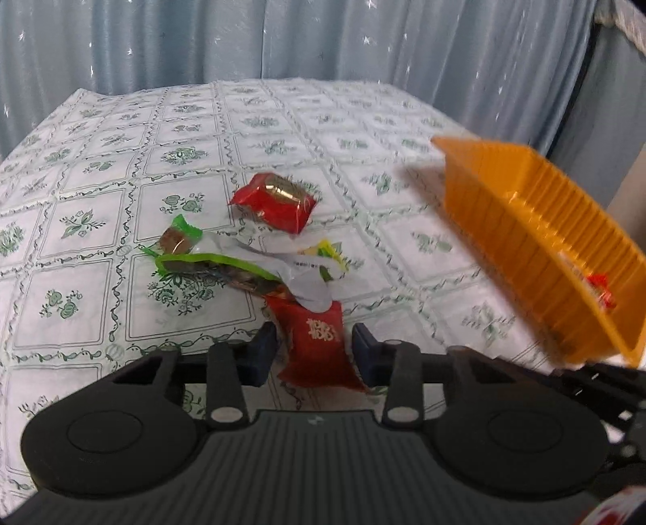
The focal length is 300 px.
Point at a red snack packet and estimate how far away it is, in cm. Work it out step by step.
Location: (279, 201)
Endpoints: (246, 185), (308, 217)
Span in the image = √((308 − 246)² + (217 − 185)²) = 70 px
Physical span ≈ 5.5 cm
Distance = focal length × physical span ÷ span in the image = 300 × 5.5 ÷ 70 = 23.6 cm
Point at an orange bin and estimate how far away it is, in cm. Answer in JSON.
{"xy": [517, 225], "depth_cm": 19.2}
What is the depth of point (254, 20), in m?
0.486
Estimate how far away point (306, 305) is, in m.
0.160
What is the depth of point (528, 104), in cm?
88.5
